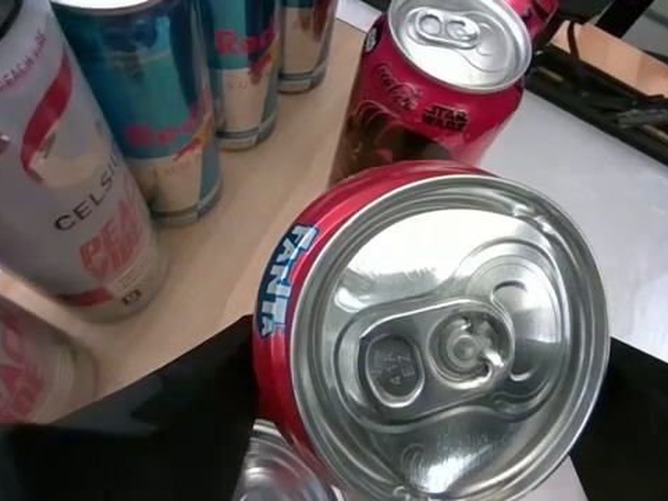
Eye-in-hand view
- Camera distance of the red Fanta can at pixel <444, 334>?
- 3in.
